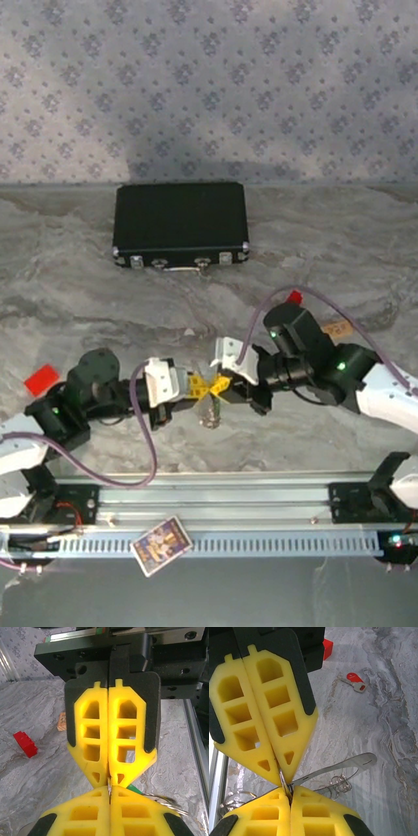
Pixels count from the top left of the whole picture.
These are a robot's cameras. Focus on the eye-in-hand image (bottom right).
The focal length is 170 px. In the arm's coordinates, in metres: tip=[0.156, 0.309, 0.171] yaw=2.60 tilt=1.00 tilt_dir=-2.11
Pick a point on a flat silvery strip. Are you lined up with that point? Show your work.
Flat silvery strip: at (358, 761)
Where the gripper would land if lowered vertically: (292, 820)
Error right in the picture ≈ 0.103 m
Error up in the picture ≈ 0.077 m
Picture right, in the arm's axes = (cos(yaw), sin(yaw)) = (cos(2.60), sin(2.60)) = (-0.857, 0.516)
Picture up, in the arm's axes = (-sin(yaw), cos(yaw)) = (-0.516, -0.857)
Move = error right × picture right + error up × picture up = 0.103 × (-0.857, 0.516) + 0.077 × (-0.516, -0.857) = (-0.128, -0.013) m
Target = tip + move = (0.156, 0.309) + (-0.128, -0.013) = (0.028, 0.296) m
Length of the move = √((-0.128)² + (-0.013)²) = 0.129 m
Lined up (within 0.02 m)? 0.129 ≥ 0.02, so no
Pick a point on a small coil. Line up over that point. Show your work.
Small coil: at (341, 783)
Where the gripper would land if lowered vertically: (292, 820)
Error right in the picture ≈ 0.071 m
Error up in the picture ≈ 0.046 m
Picture right, in the arm's axes = (cos(yaw), sin(yaw)) = (cos(2.60), sin(2.60)) = (-0.857, 0.516)
Picture up, in the arm's axes = (-sin(yaw), cos(yaw)) = (-0.516, -0.857)
Move = error right × picture right + error up × picture up = 0.071 × (-0.857, 0.516) + 0.046 × (-0.516, -0.857) = (-0.085, -0.003) m
Target = tip + move = (0.156, 0.309) + (-0.085, -0.003) = (0.071, 0.306) m
Length of the move = √((-0.085)² + (-0.003)²) = 0.085 m
Lined up to begin with (within 0.02 m)? 0.085 ≥ 0.02, so no
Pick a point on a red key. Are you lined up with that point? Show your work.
Red key: at (353, 680)
Where the gripper would land if lowered vertically: (292, 820)
Error right in the picture ≈ 0.129 m
Error up in the picture ≈ 0.245 m
Picture right, in the arm's axes = (cos(yaw), sin(yaw)) = (cos(2.60), sin(2.60)) = (-0.857, 0.516)
Picture up, in the arm's axes = (-sin(yaw), cos(yaw)) = (-0.516, -0.857)
Move = error right × picture right + error up × picture up = 0.129 × (-0.857, 0.516) + 0.245 × (-0.516, -0.857) = (-0.237, -0.143) m
Target = tip + move = (0.156, 0.309) + (-0.237, -0.143) = (-0.081, 0.166) m
Length of the move = √((-0.237)² + (-0.143)²) = 0.277 m
Lined up (within 0.02 m)? 0.277 ≥ 0.02, so no
